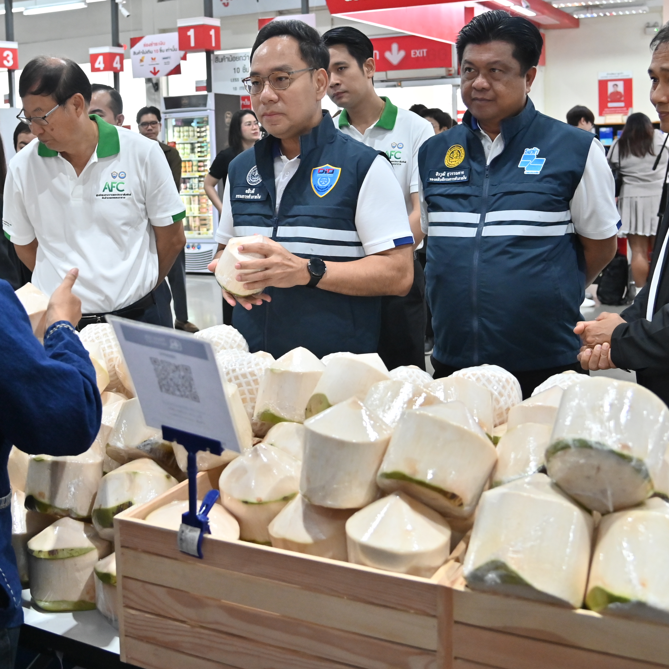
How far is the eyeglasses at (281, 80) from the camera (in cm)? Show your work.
Edges: (241, 83), (312, 71)
True size: about 15.3 cm
Size in pixels = sqrt((312 - 241)^2 + (83 - 71)^2) = 72 px
Focal length: about 920 px
Distance from the camera = focal length * true size / size in pixels = 920 * 15.3 / 72 = 195.5 cm
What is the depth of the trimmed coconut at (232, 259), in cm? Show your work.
Edges: (238, 236), (238, 296)
True size: about 12.0 cm
Size in pixels = 296 - 236 = 60 px
Distance from the camera = focal length * true size / size in pixels = 920 * 12.0 / 60 = 184.0 cm
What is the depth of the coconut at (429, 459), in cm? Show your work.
Edges: (461, 402), (419, 500)
True size: about 12.0 cm
Size in pixels = sqrt((461 - 419)^2 + (500 - 402)^2) = 107 px
Distance from the camera = focal length * true size / size in pixels = 920 * 12.0 / 107 = 103.2 cm
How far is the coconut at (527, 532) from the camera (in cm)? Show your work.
Edges: (542, 473), (520, 597)
True size: about 13.4 cm
Size in pixels = sqrt((542 - 520)^2 + (597 - 473)^2) = 126 px
Distance from the camera = focal length * true size / size in pixels = 920 * 13.4 / 126 = 97.8 cm
